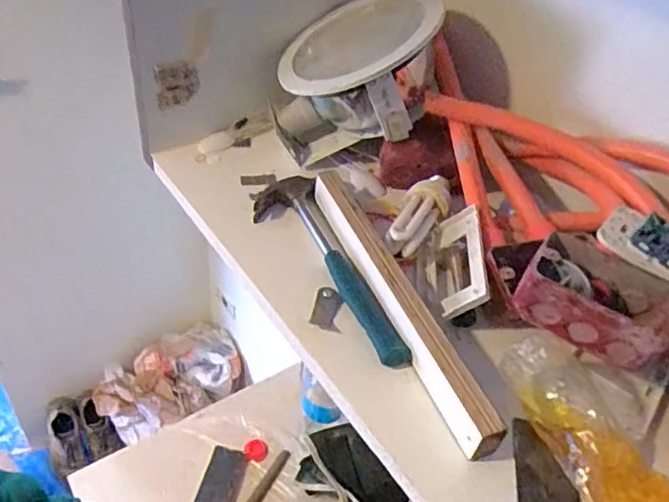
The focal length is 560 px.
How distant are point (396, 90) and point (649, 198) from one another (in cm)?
26.6

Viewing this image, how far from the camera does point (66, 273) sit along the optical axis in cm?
193.2

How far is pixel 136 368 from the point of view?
6.246 ft

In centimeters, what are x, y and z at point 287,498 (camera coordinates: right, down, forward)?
(-8.3, 43.2, 98.4)

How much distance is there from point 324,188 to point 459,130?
0.156m

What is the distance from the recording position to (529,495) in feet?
1.316

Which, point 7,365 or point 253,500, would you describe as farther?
point 7,365

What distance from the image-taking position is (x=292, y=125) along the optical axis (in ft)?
2.152

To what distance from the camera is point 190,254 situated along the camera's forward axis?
1.887m

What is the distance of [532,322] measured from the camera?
0.448m

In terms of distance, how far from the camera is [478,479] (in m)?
0.417

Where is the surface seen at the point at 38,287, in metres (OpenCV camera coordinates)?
(-1.052, 0.128, 1.944)

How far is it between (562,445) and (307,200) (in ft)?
1.121

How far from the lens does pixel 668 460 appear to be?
1.407 ft

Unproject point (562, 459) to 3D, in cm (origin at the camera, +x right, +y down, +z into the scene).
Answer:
(15.8, 14.5, 40.5)

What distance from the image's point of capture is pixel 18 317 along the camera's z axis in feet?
6.489

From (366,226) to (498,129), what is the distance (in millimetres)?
181

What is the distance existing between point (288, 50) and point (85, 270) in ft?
5.098

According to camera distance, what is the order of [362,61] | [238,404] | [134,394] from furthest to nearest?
[134,394] > [238,404] > [362,61]

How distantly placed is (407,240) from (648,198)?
0.230 meters

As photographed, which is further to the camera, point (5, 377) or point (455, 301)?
point (5, 377)

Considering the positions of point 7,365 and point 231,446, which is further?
point 7,365

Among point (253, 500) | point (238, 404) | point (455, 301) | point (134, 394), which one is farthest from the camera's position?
point (134, 394)
